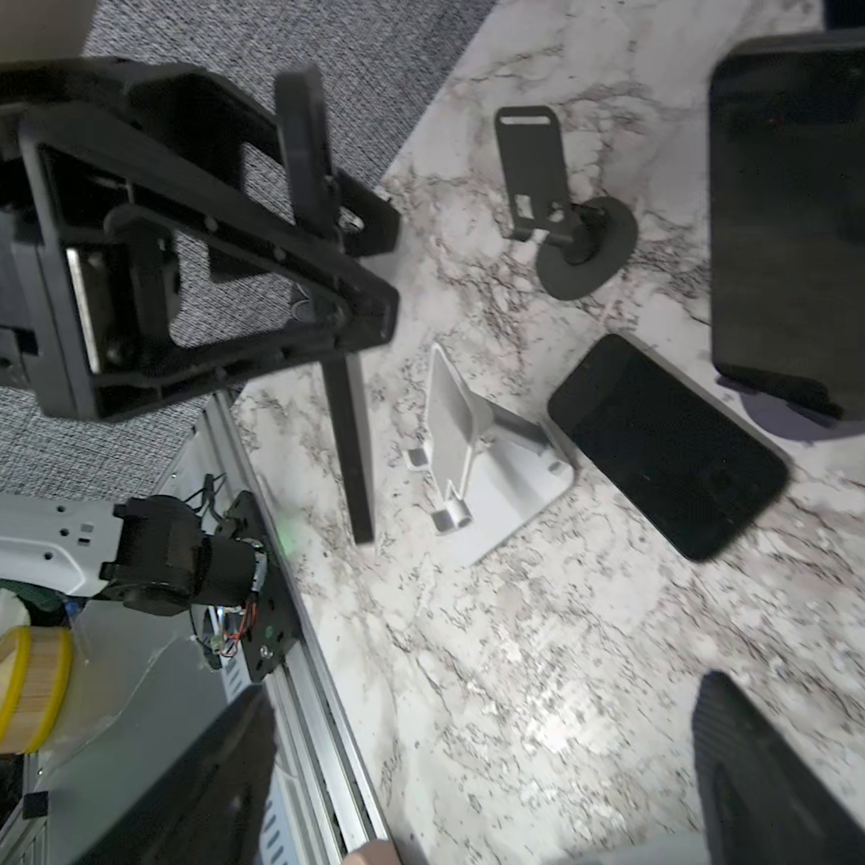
Query: Where along the depth axis is the black stand at x=587, y=250, counting from the camera in millimeters?
Result: Depth: 392 mm.
Query: How far does the hand need to go straight ahead to be even with the phone at x=696, y=473 in millimeters?
Result: About 186 mm.
Query: The black stand at x=587, y=250 is the target. How far do I shift sideways and vertically to align in millimeters?
Result: 108 mm right and 29 mm up, then it's aligned.
Query: What lateral offset do the fingertips have to make up to be aligned with the phone at x=696, y=473 in millimeters?
Result: Looks like 144 mm right.
